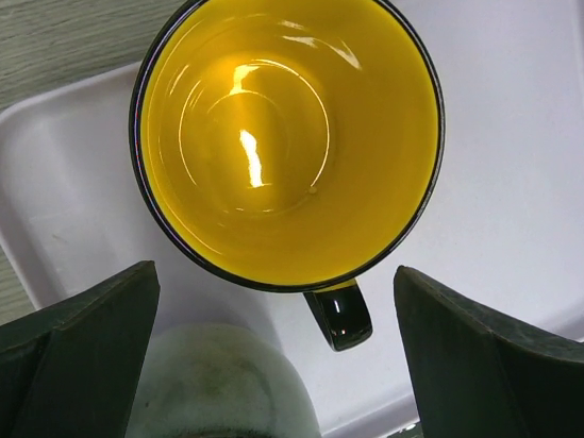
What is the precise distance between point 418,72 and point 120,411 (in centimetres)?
12.7

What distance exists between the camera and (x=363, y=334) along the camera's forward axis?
0.471ft

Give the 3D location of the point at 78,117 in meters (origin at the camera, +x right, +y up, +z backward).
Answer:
(-0.091, 0.043, -0.175)

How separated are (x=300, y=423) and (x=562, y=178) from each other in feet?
0.663

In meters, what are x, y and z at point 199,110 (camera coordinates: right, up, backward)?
(-0.040, 0.047, -0.179)

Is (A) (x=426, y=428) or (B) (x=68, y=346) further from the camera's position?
(A) (x=426, y=428)

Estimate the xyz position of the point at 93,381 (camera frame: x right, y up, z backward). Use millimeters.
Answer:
(-47, -38, -95)

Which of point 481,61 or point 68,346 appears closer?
point 68,346

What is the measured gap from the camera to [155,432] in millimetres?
123

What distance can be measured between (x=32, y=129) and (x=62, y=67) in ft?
0.095

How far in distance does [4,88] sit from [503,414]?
20.4 centimetres

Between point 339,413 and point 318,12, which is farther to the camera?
point 339,413

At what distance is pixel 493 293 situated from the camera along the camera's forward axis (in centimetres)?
24.2

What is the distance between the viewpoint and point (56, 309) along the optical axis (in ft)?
0.315

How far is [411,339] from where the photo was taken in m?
0.130

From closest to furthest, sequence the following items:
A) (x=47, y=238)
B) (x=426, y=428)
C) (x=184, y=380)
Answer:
(x=426, y=428), (x=184, y=380), (x=47, y=238)

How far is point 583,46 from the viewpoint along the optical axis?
0.226 meters

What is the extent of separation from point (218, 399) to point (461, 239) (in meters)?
0.159

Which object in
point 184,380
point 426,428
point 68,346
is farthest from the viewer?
point 184,380

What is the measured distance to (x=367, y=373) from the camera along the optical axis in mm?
232

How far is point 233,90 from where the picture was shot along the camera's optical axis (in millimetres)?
182

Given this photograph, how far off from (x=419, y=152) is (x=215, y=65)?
0.093 meters

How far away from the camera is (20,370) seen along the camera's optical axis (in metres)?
0.069
